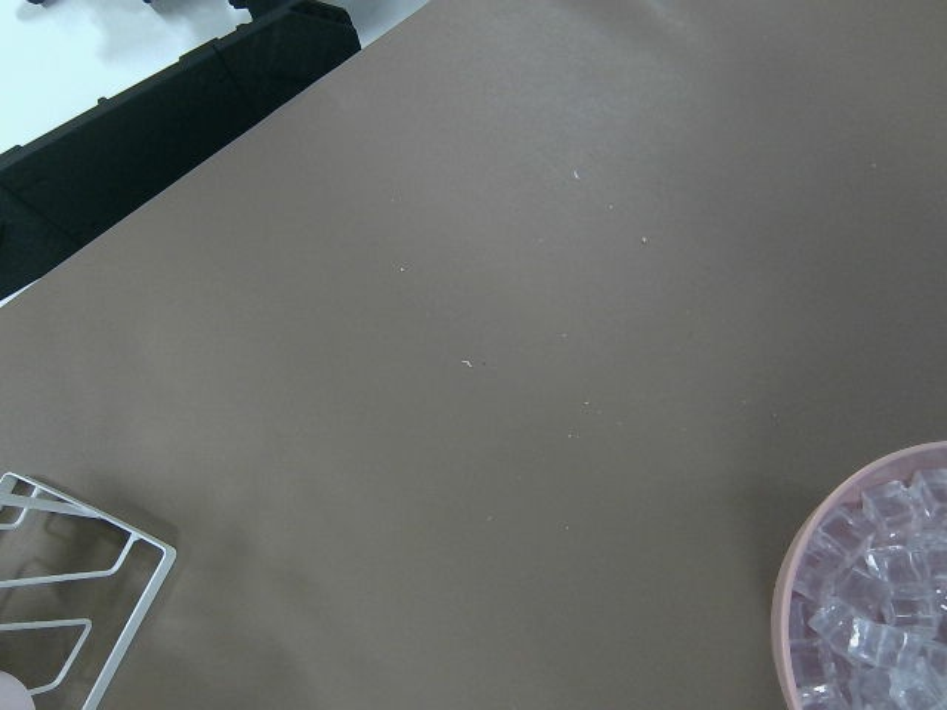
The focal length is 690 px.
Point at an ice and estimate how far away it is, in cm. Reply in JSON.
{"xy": [890, 503], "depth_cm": 37.2}
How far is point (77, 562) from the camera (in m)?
0.446
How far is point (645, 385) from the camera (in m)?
0.457
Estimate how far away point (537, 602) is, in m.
0.420
